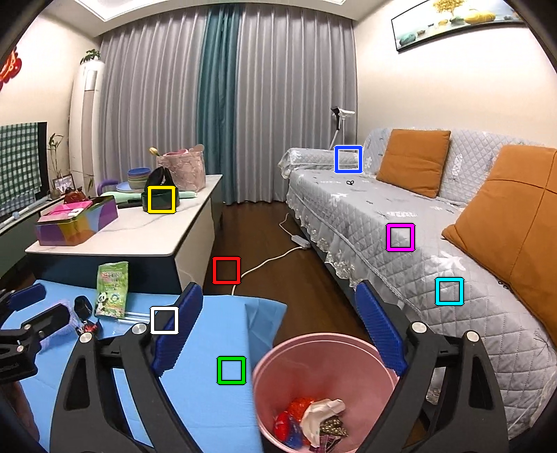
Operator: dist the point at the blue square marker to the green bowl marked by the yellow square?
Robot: Approx. 1.594m.
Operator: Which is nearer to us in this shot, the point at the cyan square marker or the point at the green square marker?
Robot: The point at the green square marker.
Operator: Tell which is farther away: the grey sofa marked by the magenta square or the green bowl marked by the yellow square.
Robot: The green bowl.
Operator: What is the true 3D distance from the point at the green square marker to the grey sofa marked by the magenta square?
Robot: Approx. 0.480m.
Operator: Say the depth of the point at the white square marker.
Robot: Approx. 0.077m.
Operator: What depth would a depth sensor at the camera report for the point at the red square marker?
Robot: Approx. 1.073m.
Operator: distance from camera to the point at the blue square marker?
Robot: Approx. 1.754m.
